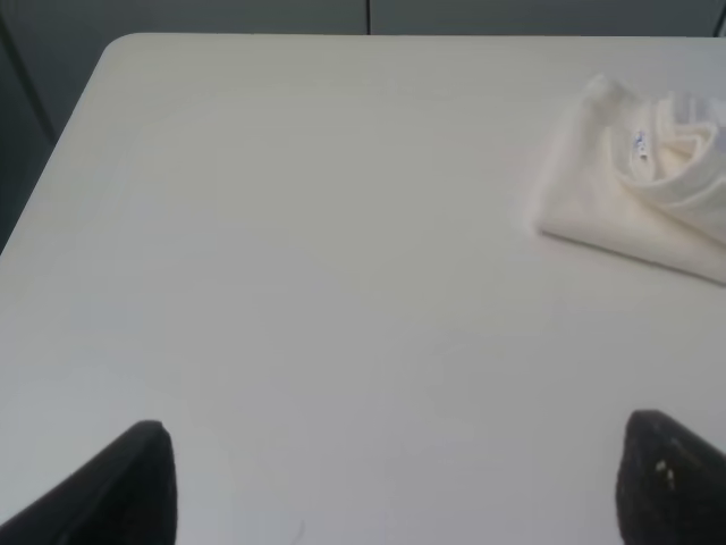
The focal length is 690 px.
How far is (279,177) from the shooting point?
0.545 m

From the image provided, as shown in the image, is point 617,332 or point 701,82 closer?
point 617,332

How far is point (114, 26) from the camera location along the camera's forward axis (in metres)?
0.814

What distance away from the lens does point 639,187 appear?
47.7 cm

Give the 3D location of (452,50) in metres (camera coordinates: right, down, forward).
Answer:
(0.084, -0.204, 0.649)

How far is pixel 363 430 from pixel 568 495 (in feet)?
0.388

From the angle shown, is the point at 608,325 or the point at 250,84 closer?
the point at 608,325

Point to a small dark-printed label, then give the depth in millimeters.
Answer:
(641, 144), 521 millimeters

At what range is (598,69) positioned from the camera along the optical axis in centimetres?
62.5

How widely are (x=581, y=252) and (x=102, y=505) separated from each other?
447mm

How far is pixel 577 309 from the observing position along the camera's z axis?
45.9cm

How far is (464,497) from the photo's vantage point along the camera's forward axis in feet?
1.244

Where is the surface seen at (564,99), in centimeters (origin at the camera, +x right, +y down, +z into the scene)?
(17.4, -14.6, 59.9)

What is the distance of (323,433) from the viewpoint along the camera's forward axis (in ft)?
1.328

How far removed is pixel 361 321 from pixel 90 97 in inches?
13.45

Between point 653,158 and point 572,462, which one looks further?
point 653,158

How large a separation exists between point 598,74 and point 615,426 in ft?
1.131

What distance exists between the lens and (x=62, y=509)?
0.083 metres
